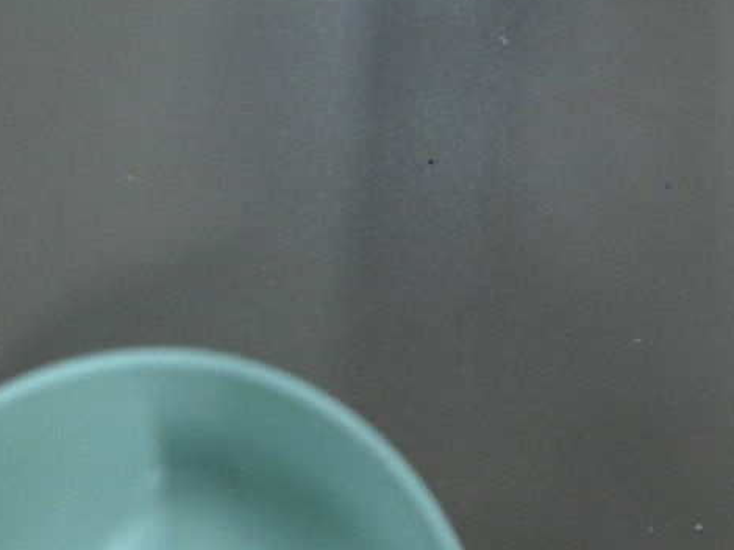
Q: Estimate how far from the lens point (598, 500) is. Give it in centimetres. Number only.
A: 18.8
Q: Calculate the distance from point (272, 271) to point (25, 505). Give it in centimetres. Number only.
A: 8.2
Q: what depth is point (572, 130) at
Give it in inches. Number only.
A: 8.2
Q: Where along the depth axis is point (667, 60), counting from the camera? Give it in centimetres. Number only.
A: 21.1
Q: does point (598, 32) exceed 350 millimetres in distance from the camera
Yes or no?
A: No
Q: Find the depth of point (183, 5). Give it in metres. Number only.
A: 0.219
